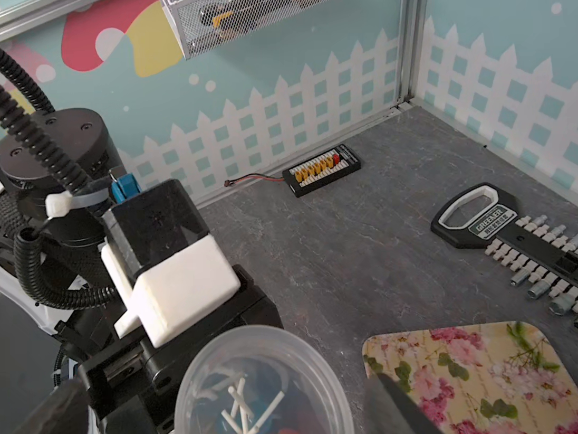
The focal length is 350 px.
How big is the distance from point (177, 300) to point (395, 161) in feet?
2.308

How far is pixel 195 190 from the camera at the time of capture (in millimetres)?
821

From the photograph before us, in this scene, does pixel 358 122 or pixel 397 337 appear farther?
pixel 358 122

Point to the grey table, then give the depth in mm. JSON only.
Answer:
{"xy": [382, 238], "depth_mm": 648}

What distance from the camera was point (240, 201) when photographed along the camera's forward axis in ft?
2.442

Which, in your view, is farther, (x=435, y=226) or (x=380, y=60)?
(x=380, y=60)

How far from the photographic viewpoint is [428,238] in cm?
63.8

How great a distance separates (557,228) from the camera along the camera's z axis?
0.615 meters

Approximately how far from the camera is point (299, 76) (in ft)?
2.558

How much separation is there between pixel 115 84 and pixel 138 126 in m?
0.090

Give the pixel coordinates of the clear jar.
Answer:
[264,423]

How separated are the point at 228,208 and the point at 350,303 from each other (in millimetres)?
306

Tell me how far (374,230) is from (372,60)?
1.313 ft

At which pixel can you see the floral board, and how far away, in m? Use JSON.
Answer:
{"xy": [502, 409], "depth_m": 0.472}

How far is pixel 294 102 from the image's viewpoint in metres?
0.812

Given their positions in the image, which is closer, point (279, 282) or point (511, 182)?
point (279, 282)

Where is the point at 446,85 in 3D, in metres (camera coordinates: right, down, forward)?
(0.328, -0.266, 0.834)

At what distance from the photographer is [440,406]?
1.566 ft

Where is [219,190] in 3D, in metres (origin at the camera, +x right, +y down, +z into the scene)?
(-0.169, -0.059, 0.816)

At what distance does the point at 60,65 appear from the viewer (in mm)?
532
